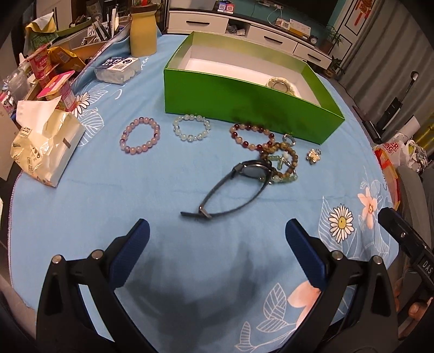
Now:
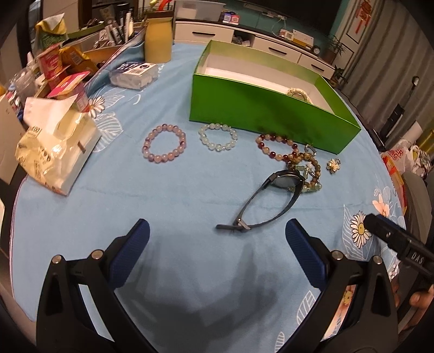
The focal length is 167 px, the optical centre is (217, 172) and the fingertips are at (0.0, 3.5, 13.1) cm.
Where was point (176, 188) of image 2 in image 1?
[148, 178]
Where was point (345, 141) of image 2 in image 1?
[329, 132]
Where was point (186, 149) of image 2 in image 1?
[159, 141]
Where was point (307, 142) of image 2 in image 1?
[286, 131]
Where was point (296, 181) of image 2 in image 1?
[265, 171]
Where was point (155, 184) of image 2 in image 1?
[129, 174]
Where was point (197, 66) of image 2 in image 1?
[170, 60]
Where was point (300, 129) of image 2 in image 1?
[280, 119]
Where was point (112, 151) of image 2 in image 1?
[94, 145]
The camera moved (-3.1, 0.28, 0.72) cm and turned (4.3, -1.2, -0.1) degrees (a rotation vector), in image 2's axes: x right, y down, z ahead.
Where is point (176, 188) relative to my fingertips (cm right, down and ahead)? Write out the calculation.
Match in image 1: (148, 178)
Lens distortion: too large to triangulate
Depth ≈ 16.6 cm
Right of the camera = (x − centre x) × depth / focal length = (176 − 217) × 16.6 / 167 = -4.1 cm
Down from the camera = (y − centre y) × depth / focal length = (188 − 172) × 16.6 / 167 = 1.6 cm
From the fingertips = (right, down, depth) − fingertips = (-4.1, 1.6, 16.6) − (0.0, 3.5, 13.1) = (-4.1, -1.9, 3.5) cm
Between the fingers? no
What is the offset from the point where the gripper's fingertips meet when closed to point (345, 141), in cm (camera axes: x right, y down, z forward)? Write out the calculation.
Match in image 1: (329, 132)
Lens distortion: too large to triangulate
Depth ≈ 22.1 cm
Right of the camera ≈ 22.2 cm
Down from the camera ≈ -5.3 cm
From the fingertips = (right, down, depth) − fingertips = (22.2, -5.3, 22.1) − (0.0, 3.5, 13.1) = (22.2, -8.8, 9.0) cm
Between the fingers? no
